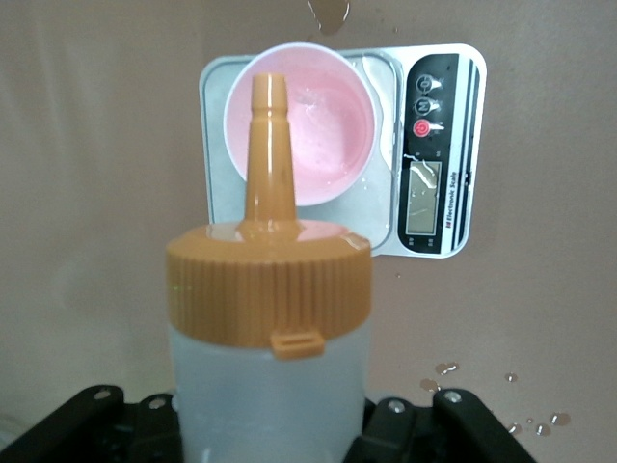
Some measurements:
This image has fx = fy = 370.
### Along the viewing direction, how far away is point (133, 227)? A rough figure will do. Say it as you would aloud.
three hundred fifty-nine millimetres

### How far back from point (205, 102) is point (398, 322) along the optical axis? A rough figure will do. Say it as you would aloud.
fifty-one millimetres

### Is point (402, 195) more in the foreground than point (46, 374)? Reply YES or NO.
YES

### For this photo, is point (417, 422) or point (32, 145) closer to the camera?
point (417, 422)

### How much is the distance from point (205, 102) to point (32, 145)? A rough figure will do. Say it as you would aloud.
two hundred eleven millimetres

